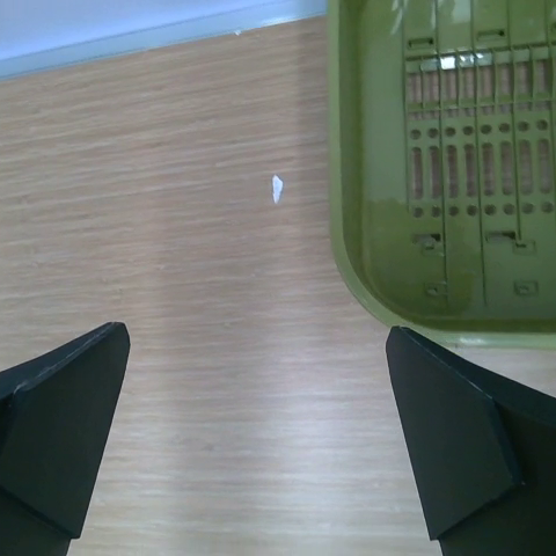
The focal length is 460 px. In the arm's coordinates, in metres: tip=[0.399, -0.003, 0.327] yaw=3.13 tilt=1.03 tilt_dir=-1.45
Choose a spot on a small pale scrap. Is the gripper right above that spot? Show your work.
Small pale scrap: pixel (277, 184)
Spot straight below the gripper: (328, 339)
Offset right in the picture: about -0.050 m
Offset up in the picture: about 0.162 m
Picture right, in the arm's axes = (cos(yaw), sin(yaw)) = (cos(3.13), sin(3.13)) = (-1.000, 0.012)
Picture up, in the arm's axes = (-sin(yaw), cos(yaw)) = (-0.012, -1.000)
Move = offset right * picture right + offset up * picture up = -0.050 * (-1.000, 0.012) + 0.162 * (-0.012, -1.000) = (0.048, -0.163) m
Target = tip + move = (0.399, -0.003) + (0.048, -0.163) = (0.447, -0.166) m
Length of the move = sqrt(0.048^2 + (-0.163)^2) = 0.170 m
Lined up (within 0.02 m)? 0.170 >= 0.02, so no
